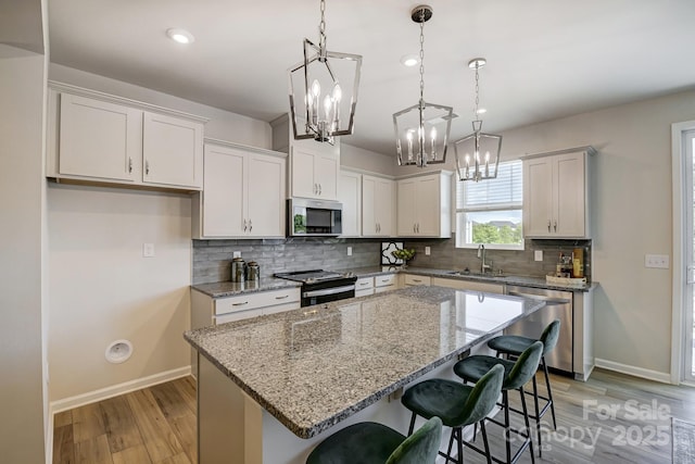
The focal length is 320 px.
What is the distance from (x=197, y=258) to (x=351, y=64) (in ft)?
7.71

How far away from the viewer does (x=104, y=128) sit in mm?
2455

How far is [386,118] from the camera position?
146 inches

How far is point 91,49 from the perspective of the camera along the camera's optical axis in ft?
7.59

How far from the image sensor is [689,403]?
8.65ft

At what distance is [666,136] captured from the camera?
9.93 ft

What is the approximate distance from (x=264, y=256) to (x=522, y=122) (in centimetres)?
344

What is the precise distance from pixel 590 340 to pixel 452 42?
3.20 metres

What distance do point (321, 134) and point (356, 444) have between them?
1.29 meters

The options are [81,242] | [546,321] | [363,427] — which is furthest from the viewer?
[546,321]

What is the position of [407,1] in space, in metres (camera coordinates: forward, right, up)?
(1.81, 0.34, 1.32)

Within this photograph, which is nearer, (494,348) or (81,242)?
(494,348)

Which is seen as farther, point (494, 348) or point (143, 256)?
point (143, 256)

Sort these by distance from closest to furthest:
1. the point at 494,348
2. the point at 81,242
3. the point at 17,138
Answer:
1. the point at 17,138
2. the point at 494,348
3. the point at 81,242

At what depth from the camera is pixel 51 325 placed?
2.52 m

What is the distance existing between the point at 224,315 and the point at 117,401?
113cm

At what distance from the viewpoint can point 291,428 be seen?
0.81 metres

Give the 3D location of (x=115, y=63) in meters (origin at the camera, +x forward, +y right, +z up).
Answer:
(2.50, -1.83, 1.33)

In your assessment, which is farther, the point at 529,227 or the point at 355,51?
the point at 529,227

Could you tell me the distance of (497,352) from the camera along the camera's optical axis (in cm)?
220

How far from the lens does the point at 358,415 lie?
4.70 ft

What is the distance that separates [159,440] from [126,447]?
193 millimetres

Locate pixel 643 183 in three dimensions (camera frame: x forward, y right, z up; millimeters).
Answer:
(3141, 2937, 485)
